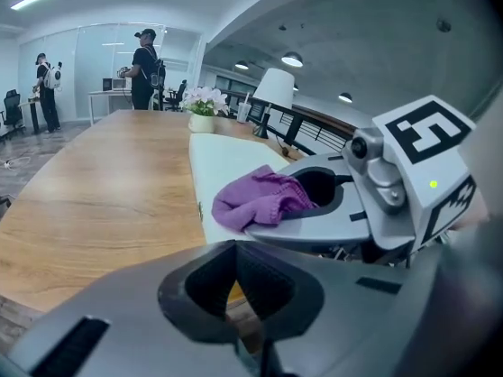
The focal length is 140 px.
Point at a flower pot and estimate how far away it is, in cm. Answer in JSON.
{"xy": [204, 121], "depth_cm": 53.1}
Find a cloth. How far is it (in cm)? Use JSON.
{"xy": [260, 198], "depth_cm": 10.4}
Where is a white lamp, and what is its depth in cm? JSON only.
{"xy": [275, 89], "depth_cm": 59.4}
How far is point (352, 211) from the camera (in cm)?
7.7
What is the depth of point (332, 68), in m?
3.22
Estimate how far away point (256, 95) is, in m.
0.65
